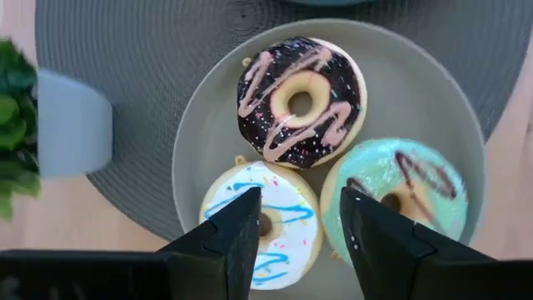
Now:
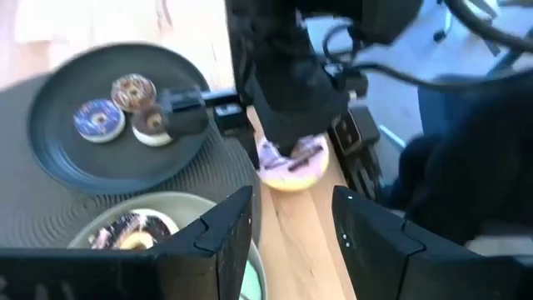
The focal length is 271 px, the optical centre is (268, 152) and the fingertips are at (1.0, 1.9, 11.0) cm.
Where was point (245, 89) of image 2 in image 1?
out of view
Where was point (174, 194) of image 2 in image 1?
[375, 28]
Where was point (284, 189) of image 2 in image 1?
out of view
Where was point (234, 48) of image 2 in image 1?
out of view
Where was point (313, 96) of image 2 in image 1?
out of view
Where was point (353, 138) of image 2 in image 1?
out of view
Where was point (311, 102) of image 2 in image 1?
out of view
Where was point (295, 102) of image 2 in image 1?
out of view
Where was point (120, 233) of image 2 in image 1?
[287, 65]
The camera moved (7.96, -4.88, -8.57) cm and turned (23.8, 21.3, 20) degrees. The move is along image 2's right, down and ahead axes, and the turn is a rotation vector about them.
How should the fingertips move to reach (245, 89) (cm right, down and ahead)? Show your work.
Match in image 1: out of view, so can't triangulate
Estimated depth ≈ 20.8 cm
Right of the camera = (x − centre x) × depth / focal length = (245 − 268) × 20.8 / 271 = -1.8 cm
Down from the camera = (y − centre y) × depth / focal length = (89 − 152) × 20.8 / 271 = -4.8 cm
From the fingertips = (right, down, depth) − fingertips = (-1.8, -4.8, 20.8) − (1.0, 1.9, 11.0) = (-2.8, -6.7, 9.8) cm
If I closed now, would that point be between the fingertips? no
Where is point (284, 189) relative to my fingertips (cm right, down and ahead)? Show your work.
Match in image 1: out of view, so can't triangulate
Estimated depth ≈ 28.8 cm
Right of the camera = (x − centre x) × depth / focal length = (284 − 268) × 28.8 / 271 = 1.7 cm
Down from the camera = (y − centre y) × depth / focal length = (189 − 152) × 28.8 / 271 = 3.9 cm
From the fingertips = (right, down, depth) − fingertips = (1.7, 3.9, 28.8) − (1.0, 1.9, 11.0) = (0.7, 2.0, 17.8) cm
If I closed now, would that point be between the fingertips? no
